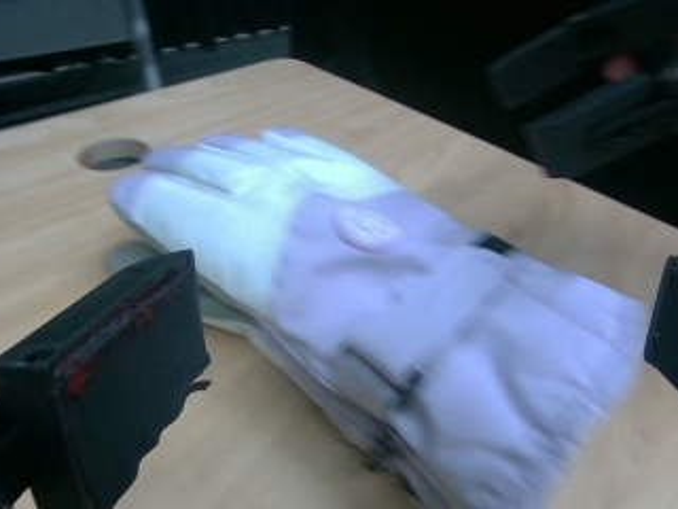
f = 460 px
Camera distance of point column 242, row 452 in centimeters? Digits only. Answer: 20.0
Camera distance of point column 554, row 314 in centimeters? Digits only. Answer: 16.5
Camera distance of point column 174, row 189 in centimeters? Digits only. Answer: 22.5
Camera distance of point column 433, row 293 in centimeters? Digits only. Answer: 17.7
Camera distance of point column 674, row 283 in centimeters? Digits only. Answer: 7.9
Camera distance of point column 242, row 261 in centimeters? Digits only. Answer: 19.7
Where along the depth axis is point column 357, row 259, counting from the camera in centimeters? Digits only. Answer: 18.5
